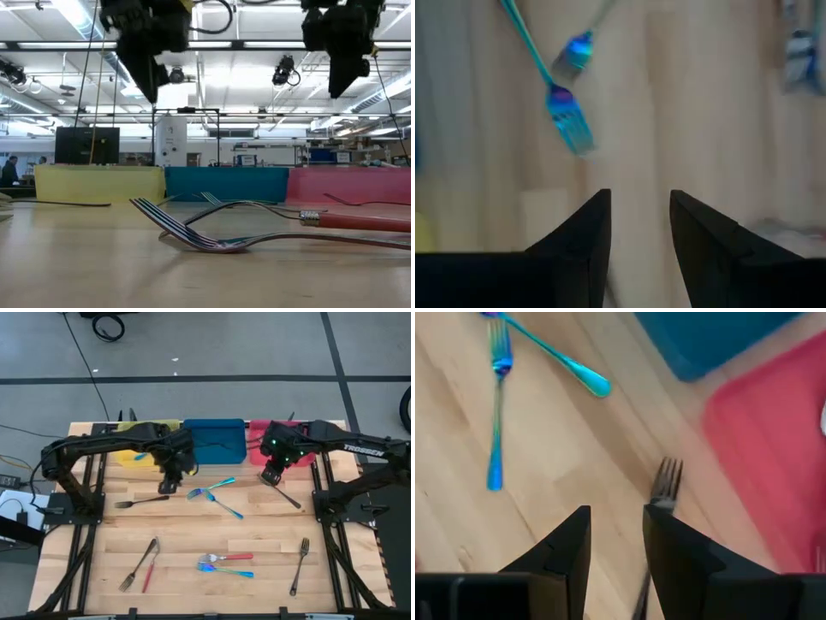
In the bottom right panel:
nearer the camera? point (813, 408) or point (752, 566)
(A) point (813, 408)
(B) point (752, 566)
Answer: (B) point (752, 566)
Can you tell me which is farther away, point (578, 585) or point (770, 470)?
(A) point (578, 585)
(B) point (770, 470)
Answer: (B) point (770, 470)
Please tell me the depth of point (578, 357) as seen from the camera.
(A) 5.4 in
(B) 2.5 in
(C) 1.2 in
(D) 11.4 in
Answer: (D) 11.4 in
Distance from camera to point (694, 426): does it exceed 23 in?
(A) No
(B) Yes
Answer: (A) No
